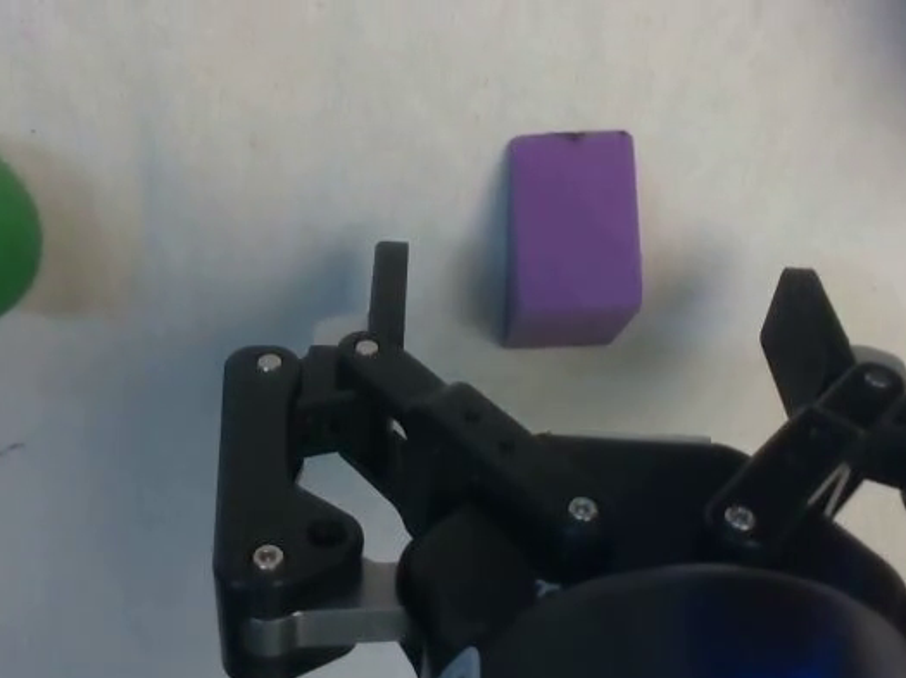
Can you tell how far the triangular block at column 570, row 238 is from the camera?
I'd estimate 23.6 centimetres.
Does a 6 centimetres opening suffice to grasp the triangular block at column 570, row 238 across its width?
Yes.
